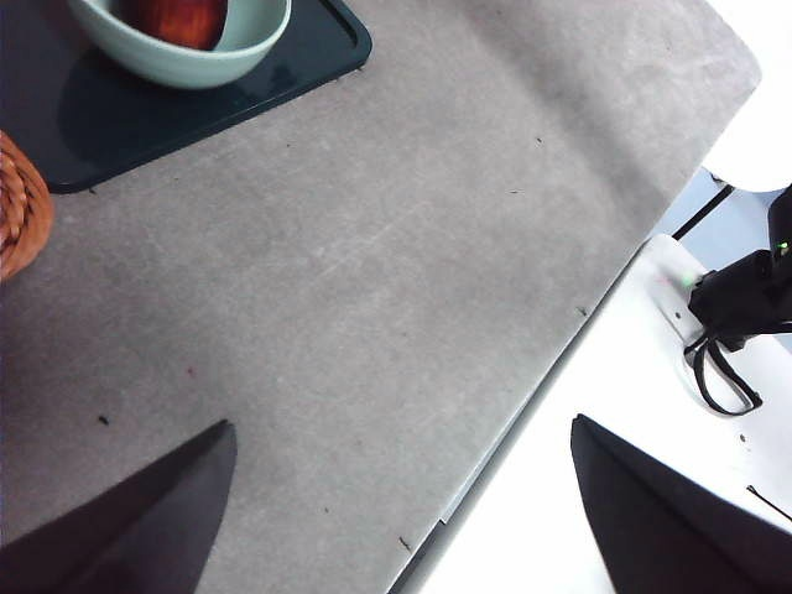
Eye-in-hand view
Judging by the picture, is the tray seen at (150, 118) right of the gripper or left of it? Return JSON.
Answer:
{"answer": "left"}
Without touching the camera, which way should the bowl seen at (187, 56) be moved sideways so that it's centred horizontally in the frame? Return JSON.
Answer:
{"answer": "right"}
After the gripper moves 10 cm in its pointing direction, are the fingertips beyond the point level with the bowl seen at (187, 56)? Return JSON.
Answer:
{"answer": false}
